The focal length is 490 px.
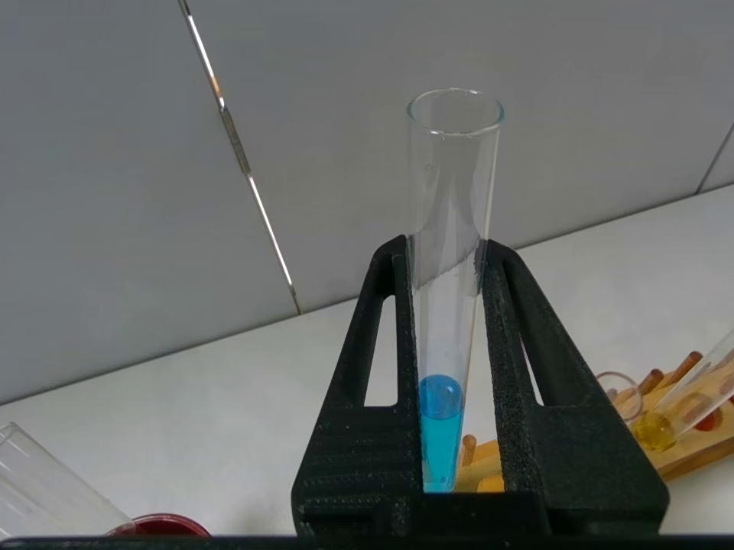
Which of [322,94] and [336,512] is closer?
[336,512]

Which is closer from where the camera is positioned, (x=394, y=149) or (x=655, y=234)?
(x=394, y=149)

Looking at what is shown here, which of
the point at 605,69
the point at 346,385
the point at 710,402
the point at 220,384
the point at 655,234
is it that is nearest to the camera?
the point at 346,385

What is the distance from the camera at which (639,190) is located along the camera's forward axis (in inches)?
17.22

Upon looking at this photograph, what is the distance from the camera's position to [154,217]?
0.318 m

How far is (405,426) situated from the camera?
0.260 feet

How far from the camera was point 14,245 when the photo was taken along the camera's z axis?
307mm

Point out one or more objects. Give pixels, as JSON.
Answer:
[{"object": "blue tube", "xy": [440, 428]}]

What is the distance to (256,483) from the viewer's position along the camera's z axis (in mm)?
345

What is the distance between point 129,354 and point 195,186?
0.177 m

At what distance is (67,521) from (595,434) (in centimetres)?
25.2

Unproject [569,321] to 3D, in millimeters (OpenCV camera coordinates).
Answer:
(167, 39, 393)

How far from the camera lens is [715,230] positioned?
0.435 metres

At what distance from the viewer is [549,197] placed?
0.409 meters

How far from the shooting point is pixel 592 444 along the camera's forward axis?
0.070 metres

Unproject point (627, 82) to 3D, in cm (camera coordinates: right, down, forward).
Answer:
(18.6, -13.8, 33.6)

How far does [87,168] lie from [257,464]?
0.717ft

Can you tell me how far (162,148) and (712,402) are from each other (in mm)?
331
